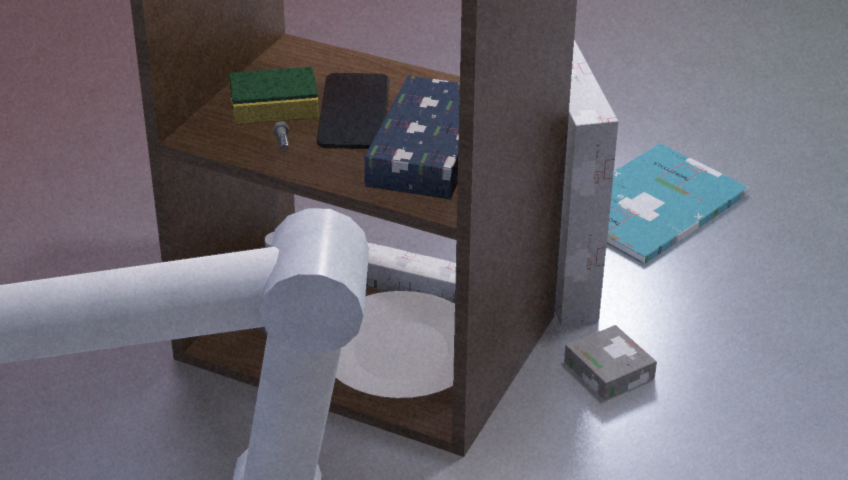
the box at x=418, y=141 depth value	1.62 m
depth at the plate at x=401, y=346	1.87 m
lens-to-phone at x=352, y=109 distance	1.73 m
